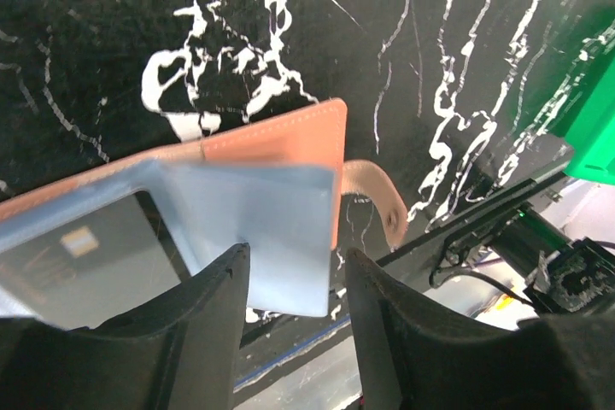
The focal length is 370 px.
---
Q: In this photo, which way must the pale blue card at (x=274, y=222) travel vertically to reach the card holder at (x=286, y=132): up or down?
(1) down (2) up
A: (2)
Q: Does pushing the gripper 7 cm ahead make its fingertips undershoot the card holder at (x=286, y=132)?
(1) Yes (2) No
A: (2)
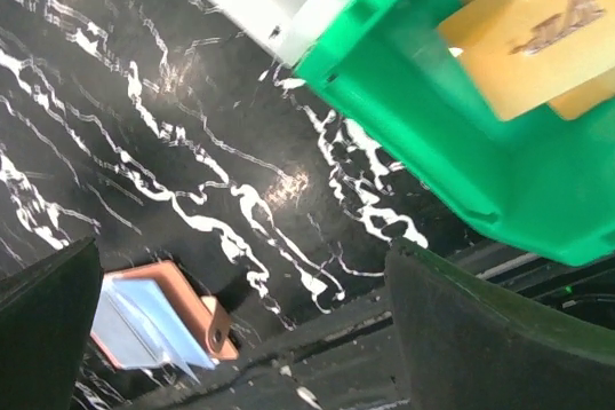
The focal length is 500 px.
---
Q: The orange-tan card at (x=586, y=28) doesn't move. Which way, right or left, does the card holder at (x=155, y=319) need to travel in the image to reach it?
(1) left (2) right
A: (2)
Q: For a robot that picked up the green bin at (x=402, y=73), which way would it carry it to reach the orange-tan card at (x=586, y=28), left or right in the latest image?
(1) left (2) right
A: (2)
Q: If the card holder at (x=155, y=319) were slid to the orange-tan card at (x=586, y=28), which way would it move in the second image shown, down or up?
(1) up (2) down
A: (1)
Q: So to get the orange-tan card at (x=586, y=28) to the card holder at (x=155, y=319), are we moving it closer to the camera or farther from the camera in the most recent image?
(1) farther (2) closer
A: (1)
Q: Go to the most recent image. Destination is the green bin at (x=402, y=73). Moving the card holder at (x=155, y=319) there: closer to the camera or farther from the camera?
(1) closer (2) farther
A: (1)
